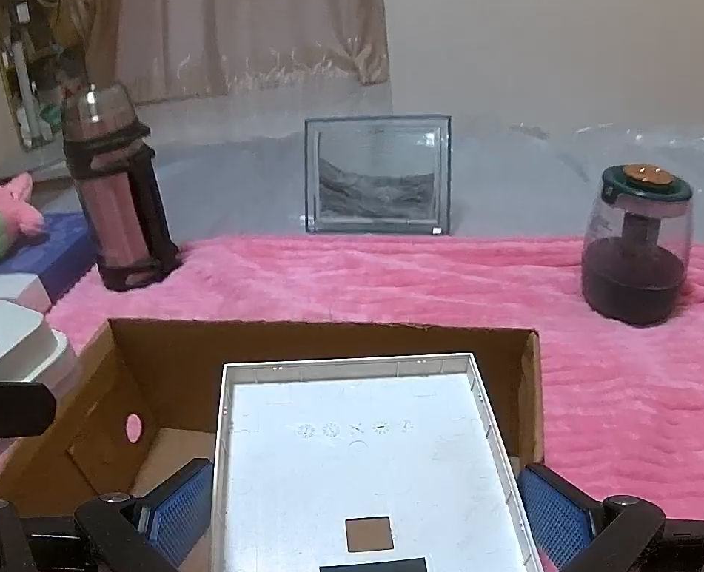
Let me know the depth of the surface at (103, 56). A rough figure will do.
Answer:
Approximately 206 cm
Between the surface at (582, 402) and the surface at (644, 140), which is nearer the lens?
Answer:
The surface at (582, 402)
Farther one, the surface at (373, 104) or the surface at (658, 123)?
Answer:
The surface at (373, 104)
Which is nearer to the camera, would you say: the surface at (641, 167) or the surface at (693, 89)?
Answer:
The surface at (641, 167)
